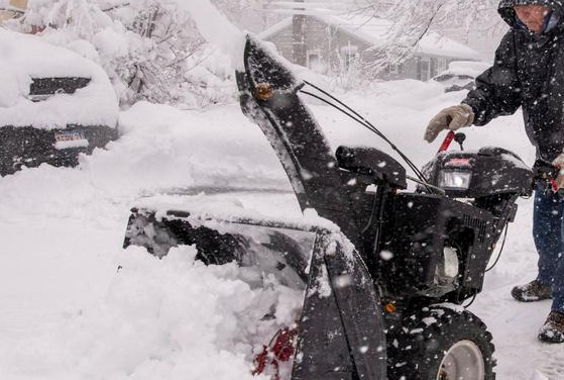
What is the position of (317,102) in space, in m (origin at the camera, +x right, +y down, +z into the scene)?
(0.59, -1.45, 11.11)

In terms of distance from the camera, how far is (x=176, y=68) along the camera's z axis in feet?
41.3

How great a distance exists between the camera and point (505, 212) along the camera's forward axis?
2847 millimetres

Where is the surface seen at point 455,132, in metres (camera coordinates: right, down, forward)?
(0.92, -0.30, 3.48)

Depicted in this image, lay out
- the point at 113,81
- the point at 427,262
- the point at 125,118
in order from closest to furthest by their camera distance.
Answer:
the point at 427,262 < the point at 125,118 < the point at 113,81

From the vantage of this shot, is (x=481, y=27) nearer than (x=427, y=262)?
No

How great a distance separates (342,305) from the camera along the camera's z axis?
2079mm

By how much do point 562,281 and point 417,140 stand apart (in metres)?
5.24

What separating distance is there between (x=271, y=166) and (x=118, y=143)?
6.62ft

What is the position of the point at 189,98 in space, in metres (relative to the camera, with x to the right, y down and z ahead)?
(-1.73, -1.72, 12.88)

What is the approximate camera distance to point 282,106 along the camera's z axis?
7.29 feet

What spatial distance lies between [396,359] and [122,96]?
31.0 feet

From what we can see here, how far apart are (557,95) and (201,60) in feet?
33.0

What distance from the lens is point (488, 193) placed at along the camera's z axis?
2.67m

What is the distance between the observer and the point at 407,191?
252 centimetres

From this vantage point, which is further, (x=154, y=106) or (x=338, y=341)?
(x=154, y=106)

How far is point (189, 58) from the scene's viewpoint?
1320cm

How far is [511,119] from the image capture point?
10.7 m

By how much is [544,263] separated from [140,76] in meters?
8.87

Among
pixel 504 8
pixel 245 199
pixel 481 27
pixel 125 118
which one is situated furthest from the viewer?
pixel 481 27

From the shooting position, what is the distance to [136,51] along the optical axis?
11.1 meters

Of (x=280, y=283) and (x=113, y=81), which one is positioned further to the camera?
(x=113, y=81)

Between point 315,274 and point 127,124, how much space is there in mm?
7131
